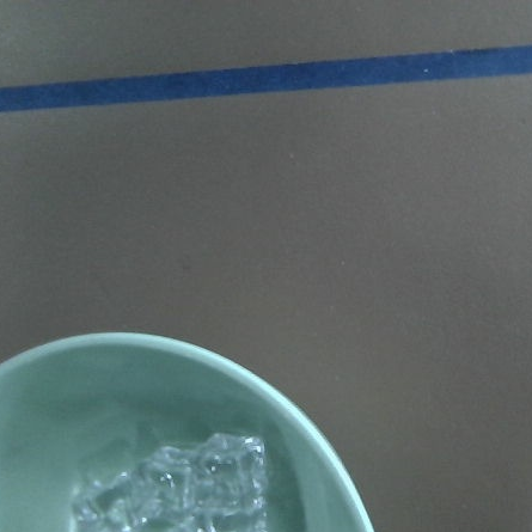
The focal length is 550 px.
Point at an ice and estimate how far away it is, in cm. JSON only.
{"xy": [185, 511], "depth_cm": 18.3}
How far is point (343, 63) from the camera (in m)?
0.20
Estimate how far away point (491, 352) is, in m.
0.18
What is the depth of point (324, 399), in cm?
18.6
